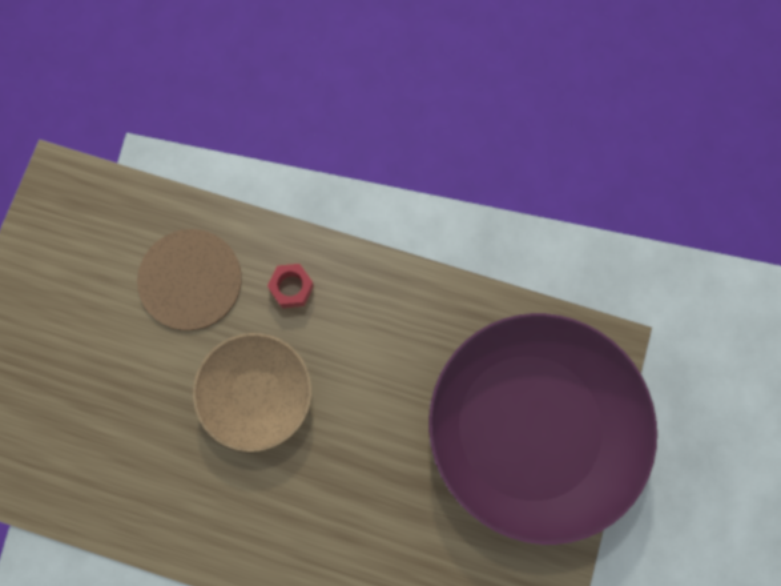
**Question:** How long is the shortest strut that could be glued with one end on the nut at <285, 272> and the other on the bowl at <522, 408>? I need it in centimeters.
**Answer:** 12

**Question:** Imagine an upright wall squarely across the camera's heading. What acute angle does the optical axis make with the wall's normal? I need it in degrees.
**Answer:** 77

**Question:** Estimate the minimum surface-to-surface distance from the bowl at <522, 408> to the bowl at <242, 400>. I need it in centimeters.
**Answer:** 9

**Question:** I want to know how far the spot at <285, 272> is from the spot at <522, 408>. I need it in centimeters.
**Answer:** 22

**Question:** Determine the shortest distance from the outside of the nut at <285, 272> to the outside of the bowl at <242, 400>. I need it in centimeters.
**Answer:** 3

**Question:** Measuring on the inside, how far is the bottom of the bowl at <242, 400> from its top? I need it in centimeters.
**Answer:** 2

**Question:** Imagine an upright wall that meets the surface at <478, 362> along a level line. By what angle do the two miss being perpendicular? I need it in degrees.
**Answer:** 35

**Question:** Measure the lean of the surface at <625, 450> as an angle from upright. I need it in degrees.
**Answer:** 45

